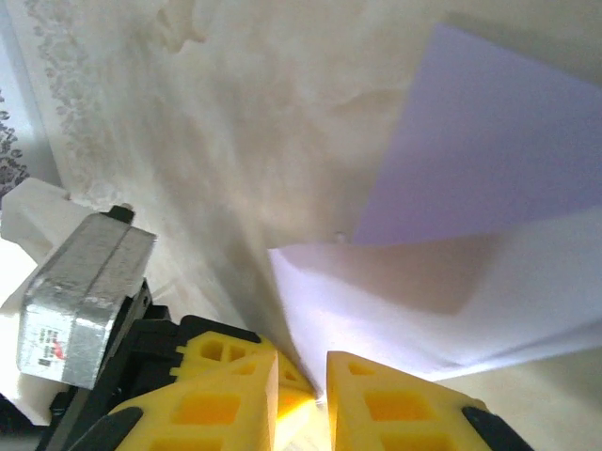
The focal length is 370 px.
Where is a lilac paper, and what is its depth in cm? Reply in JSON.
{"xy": [496, 149], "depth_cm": 8.1}
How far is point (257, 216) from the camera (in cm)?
16.6
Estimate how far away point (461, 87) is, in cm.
8.3
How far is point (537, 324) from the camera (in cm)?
8.6
